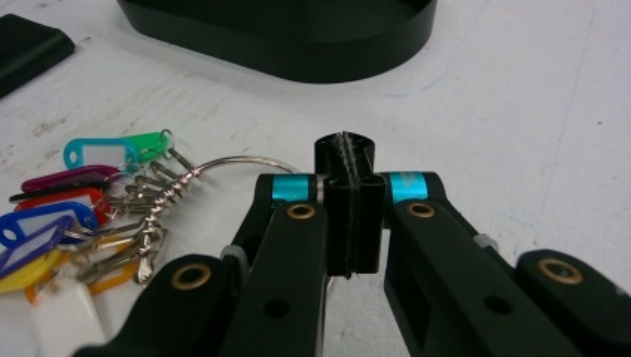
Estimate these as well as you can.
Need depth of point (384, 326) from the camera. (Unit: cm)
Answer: approximately 12.3 cm
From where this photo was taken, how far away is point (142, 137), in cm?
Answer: approximately 19.1 cm
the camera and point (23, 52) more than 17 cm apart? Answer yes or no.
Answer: yes
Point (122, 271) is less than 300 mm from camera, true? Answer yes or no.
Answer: yes
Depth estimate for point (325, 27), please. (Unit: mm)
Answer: approximately 255 mm
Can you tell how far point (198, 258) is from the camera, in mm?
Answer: approximately 62 mm
